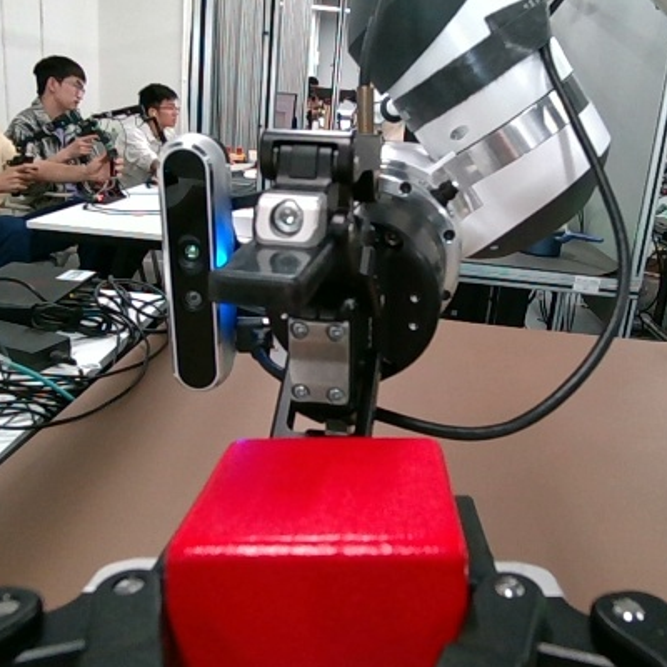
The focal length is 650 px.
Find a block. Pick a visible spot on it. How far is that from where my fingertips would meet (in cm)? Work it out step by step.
Where the fingertips would meet: at (334, 528), depth ≈ 16.4 cm
Block: at (317, 546), depth ≈ 10.5 cm
Ahead = object depth − fingertip depth = 10.5 − 16.4 = -5.9 cm
Right of the fingertips ≈ 0.1 cm
Down from the fingertips ≈ -2.0 cm
Straight-line distance = √(ahead² + right² + down²) = √((-5.9)² + 0.1² + (-2.0)²) = 6.2 cm
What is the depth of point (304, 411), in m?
0.271
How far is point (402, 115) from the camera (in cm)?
34.3
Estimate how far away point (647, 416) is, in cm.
104.5
